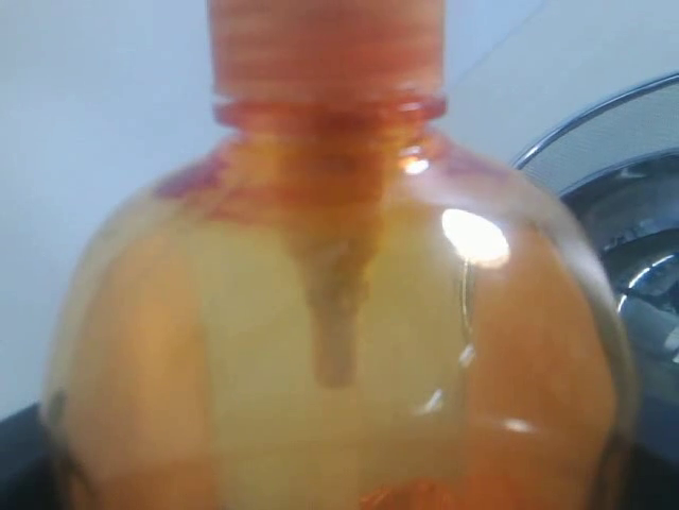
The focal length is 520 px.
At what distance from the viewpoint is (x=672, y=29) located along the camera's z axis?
459mm

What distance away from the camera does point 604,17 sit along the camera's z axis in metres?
0.539

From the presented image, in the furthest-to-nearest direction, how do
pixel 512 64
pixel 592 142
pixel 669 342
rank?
pixel 512 64, pixel 592 142, pixel 669 342

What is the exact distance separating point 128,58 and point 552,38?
0.425 m

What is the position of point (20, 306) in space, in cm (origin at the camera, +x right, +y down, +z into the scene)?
(-24.4, 5.8, 40.6)

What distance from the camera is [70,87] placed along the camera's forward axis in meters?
0.383

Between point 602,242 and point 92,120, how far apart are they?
1.161 ft

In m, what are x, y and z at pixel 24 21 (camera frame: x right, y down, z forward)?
(-0.212, -0.142, 0.359)

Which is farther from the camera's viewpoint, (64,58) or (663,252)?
(64,58)

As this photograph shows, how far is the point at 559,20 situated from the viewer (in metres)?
0.585

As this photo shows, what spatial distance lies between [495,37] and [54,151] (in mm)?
457

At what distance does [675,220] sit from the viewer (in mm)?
244

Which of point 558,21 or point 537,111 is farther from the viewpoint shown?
point 558,21

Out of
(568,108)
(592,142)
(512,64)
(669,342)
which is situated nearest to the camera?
(669,342)

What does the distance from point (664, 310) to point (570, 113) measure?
0.249 metres

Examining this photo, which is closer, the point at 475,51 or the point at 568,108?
the point at 568,108

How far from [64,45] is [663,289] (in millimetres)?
398

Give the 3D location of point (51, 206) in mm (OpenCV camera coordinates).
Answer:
(-216, -19, 399)

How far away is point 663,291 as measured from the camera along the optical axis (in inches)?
9.11

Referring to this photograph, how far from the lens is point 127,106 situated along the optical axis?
0.407 meters

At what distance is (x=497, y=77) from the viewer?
55.2cm

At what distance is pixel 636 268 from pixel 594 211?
3.2 cm

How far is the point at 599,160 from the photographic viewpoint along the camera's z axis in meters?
0.274
